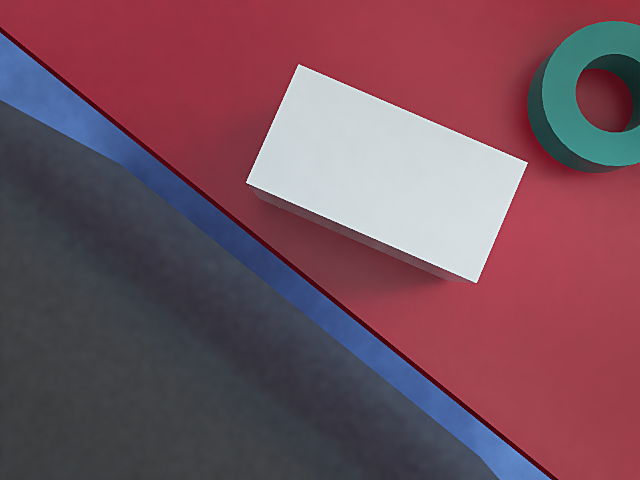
[request] I need the actual distance from point column 303, row 90 to the block seen at column 385, row 177, not the on-screen one.
[reply] Somewhere around 4.2 cm.
[request] Which sits closer to the camera, point column 252, row 61 or the block seen at column 385, row 177, in this frame?
[reply] The closer one is the block seen at column 385, row 177.
[request] Quick one: depth of point column 303, row 90?
[reply] About 23.4 cm.
[request] Is point column 428, row 278 further away from the camera than point column 23, row 190? (Y/N)
[reply] N
